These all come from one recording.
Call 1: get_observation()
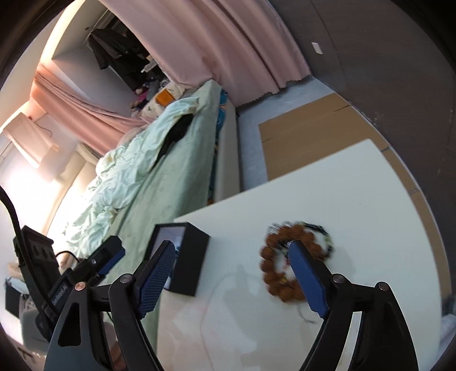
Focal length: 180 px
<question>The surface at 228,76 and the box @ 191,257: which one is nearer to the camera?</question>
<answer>the box @ 191,257</answer>
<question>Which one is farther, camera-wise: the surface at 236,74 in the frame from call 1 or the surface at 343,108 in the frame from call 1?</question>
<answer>the surface at 236,74 in the frame from call 1</answer>
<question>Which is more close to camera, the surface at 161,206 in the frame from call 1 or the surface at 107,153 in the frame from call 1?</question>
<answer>the surface at 161,206 in the frame from call 1</answer>
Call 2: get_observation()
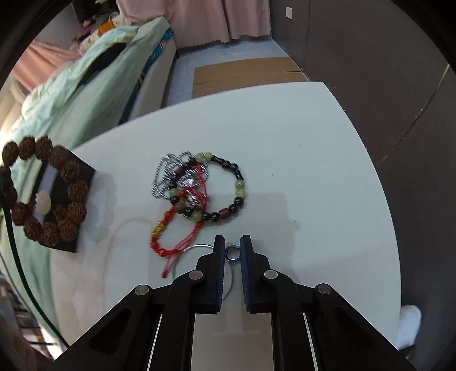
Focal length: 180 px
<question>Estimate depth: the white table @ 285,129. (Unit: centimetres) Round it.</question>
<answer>16 cm</answer>
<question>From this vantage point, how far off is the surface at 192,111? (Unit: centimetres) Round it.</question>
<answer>19 cm</answer>
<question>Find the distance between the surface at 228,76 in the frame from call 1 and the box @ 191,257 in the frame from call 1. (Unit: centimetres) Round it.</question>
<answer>146 cm</answer>
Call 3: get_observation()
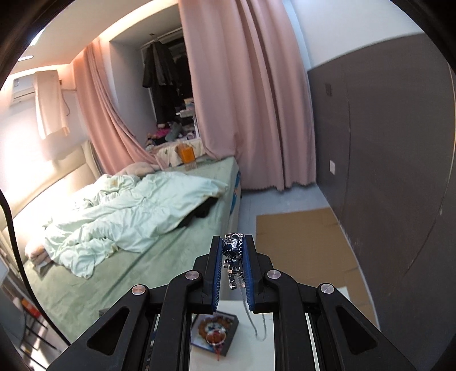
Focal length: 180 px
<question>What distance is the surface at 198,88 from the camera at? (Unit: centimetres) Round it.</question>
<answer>126 cm</answer>
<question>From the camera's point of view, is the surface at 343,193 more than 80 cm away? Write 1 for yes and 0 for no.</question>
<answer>1</answer>
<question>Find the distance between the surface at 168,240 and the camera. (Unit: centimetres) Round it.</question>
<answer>75 cm</answer>
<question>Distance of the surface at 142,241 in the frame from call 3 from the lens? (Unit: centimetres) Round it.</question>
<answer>74 cm</answer>
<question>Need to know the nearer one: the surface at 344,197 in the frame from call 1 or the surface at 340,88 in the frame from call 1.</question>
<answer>the surface at 344,197 in the frame from call 1</answer>
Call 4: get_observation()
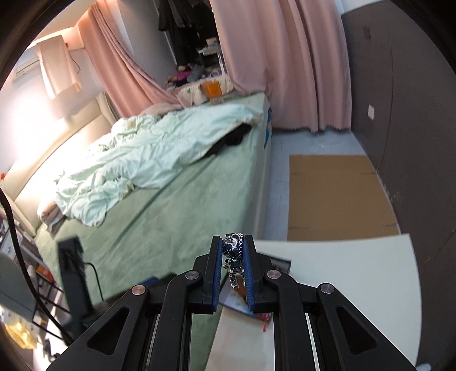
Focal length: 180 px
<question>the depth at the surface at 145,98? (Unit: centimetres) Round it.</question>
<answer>156 cm</answer>
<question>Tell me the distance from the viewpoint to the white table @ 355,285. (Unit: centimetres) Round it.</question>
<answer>25 cm</answer>
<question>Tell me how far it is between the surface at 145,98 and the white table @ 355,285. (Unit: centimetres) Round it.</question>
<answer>218 cm</answer>
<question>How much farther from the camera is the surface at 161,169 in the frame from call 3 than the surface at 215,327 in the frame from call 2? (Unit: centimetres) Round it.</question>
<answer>163 cm</answer>
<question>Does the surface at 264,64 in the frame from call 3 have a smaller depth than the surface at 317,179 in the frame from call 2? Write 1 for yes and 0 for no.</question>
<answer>0</answer>
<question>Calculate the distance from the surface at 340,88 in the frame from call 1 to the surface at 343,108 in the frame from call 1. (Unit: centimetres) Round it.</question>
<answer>15 cm</answer>
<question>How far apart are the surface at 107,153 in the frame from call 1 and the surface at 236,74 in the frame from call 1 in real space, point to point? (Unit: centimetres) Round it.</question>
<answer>130 cm</answer>
